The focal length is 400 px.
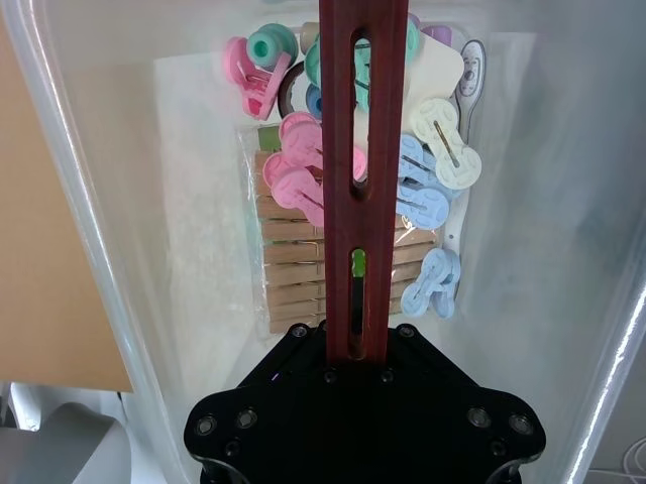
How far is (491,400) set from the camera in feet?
0.373

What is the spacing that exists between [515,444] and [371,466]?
3.8 cm

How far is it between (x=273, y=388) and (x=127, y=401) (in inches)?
27.97

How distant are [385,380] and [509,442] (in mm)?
36

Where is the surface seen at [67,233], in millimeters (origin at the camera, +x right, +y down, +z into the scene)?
(-275, -10, 425)

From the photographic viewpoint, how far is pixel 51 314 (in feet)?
1.535

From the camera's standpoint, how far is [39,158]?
392mm

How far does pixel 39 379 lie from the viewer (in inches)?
20.07

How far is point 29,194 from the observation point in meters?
0.407

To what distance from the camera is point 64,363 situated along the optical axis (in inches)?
19.61

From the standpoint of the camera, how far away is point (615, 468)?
1.171 metres

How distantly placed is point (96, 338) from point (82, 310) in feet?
0.136

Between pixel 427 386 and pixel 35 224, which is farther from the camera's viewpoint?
pixel 35 224

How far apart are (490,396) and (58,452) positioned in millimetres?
606

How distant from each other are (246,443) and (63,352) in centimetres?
49.9

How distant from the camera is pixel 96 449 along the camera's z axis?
0.528m

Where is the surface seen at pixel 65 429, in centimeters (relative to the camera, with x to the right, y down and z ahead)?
(-35.2, 25.7, 53.9)

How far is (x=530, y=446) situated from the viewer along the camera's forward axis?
10.2cm

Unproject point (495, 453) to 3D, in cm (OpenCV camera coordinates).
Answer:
(4.4, 5.4, 10.0)
